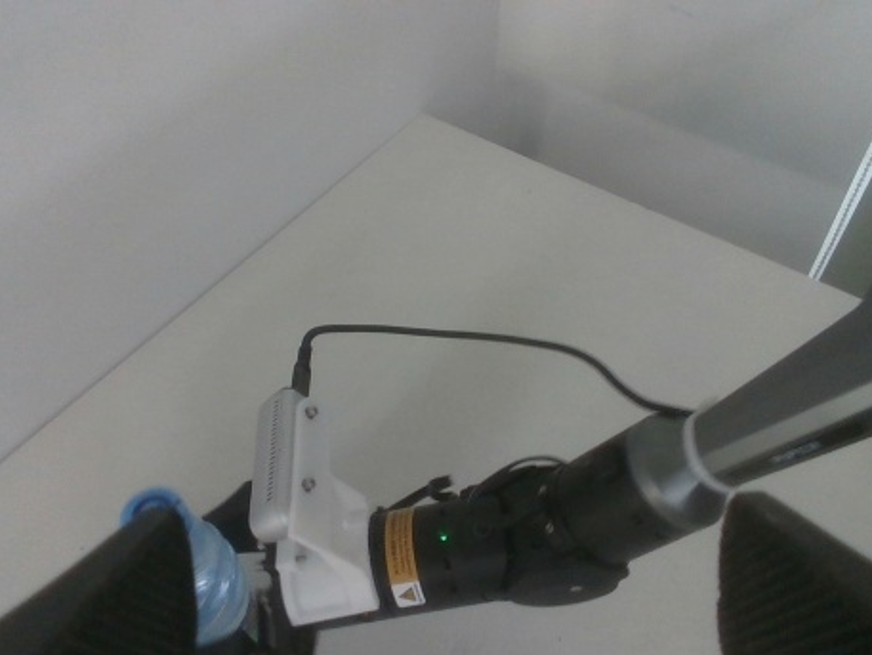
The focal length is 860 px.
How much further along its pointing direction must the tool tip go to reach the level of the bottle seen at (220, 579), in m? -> Close to 0.26 m.
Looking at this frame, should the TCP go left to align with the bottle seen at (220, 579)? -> Yes
